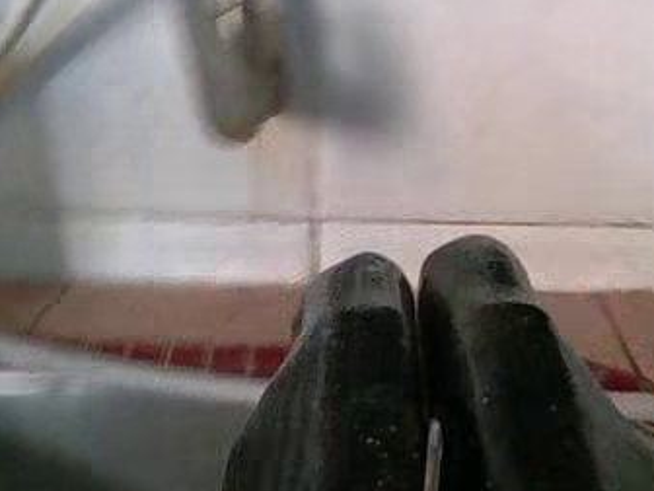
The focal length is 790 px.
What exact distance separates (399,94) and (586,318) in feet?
0.47

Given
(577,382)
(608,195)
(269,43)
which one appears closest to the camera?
(577,382)

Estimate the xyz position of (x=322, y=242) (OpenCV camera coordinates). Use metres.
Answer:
(-0.002, -0.002, 0.412)

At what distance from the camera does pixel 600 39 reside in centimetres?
36.5

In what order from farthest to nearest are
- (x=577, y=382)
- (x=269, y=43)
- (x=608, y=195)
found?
(x=608, y=195)
(x=269, y=43)
(x=577, y=382)

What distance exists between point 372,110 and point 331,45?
1.46 inches

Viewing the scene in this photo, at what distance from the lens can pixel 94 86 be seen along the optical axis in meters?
0.39

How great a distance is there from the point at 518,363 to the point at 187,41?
0.27 meters

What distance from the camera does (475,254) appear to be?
0.300 ft

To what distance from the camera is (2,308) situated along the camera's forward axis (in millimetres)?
396

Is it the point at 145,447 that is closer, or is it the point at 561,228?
the point at 145,447

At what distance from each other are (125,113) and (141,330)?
10.8 cm

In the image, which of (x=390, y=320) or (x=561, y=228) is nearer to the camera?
(x=390, y=320)

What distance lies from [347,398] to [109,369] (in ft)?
0.99

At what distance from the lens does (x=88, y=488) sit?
1.195 ft

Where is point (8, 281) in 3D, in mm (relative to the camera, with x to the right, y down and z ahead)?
(-172, 19, 425)

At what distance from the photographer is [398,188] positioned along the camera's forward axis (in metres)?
0.40

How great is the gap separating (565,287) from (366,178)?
4.73 inches

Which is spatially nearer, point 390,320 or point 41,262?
point 390,320

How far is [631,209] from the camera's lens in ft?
1.29

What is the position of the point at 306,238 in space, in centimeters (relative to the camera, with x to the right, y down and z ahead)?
(-1.1, -0.4, 41.2)

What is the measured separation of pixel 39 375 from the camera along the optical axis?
0.35 metres

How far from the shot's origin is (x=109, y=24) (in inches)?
14.78
